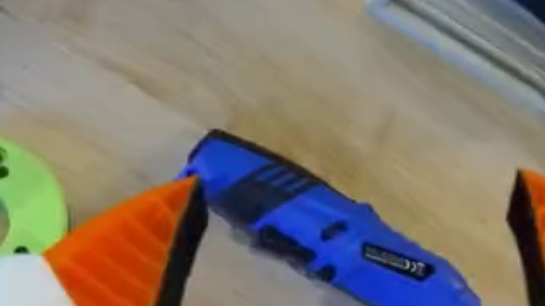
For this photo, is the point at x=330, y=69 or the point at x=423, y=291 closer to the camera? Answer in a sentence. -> The nearer to the camera, of the point at x=330, y=69 and the point at x=423, y=291, is the point at x=423, y=291.
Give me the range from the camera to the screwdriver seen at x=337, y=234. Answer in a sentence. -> The distance between the lens and the screwdriver seen at x=337, y=234 is 349 mm.
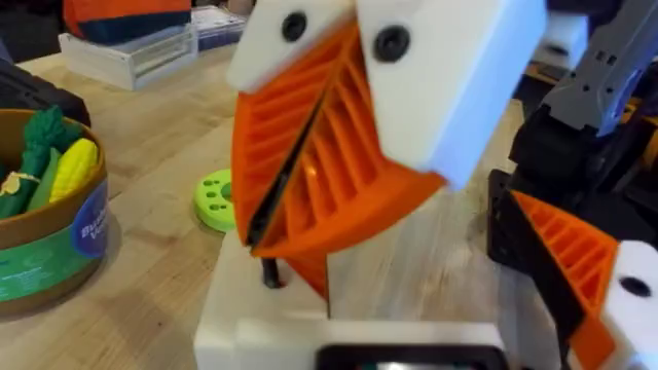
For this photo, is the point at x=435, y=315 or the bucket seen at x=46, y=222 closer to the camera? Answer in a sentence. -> The nearer to the camera, of the point at x=435, y=315 and the bucket seen at x=46, y=222, is the bucket seen at x=46, y=222.
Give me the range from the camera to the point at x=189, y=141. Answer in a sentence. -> The distance between the lens and the point at x=189, y=141 is 481 mm.
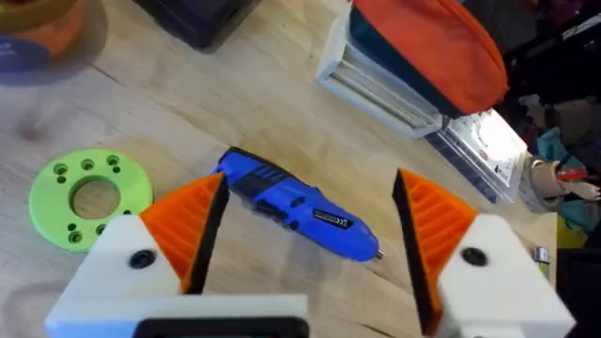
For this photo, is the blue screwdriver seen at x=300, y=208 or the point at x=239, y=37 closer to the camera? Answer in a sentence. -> The nearer to the camera, of the blue screwdriver seen at x=300, y=208 and the point at x=239, y=37, is the blue screwdriver seen at x=300, y=208.
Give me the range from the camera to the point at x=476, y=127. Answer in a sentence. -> The distance between the lens and the point at x=476, y=127 is 539 mm.
